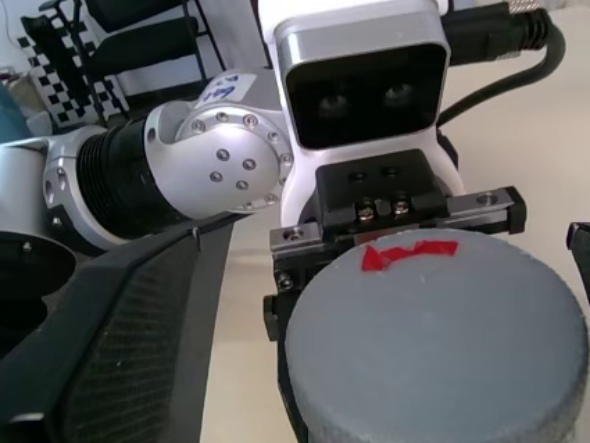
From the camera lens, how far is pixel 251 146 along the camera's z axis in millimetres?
249

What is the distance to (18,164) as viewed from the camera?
0.293 m

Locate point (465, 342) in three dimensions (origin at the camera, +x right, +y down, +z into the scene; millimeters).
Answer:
(25, 18, 79)

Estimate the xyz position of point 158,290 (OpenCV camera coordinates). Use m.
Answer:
(-0.020, 0.010, 0.082)

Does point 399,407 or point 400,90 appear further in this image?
point 400,90

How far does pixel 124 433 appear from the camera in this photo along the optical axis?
0.069 meters

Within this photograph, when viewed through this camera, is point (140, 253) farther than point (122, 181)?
No

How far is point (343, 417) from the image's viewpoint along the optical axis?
0.075m

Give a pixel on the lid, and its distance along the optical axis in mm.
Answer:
(436,354), 78 mm

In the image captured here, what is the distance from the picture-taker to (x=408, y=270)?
92 mm

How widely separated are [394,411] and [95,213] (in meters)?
0.242

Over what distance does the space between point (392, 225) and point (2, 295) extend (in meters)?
0.242

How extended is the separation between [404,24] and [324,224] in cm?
5.7

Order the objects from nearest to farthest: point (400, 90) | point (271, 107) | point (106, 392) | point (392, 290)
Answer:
1. point (106, 392)
2. point (392, 290)
3. point (400, 90)
4. point (271, 107)

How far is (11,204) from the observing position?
0.285 metres

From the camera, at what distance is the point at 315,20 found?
0.427ft

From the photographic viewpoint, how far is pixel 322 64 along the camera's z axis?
12.8 cm

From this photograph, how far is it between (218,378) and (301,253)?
17.6 centimetres
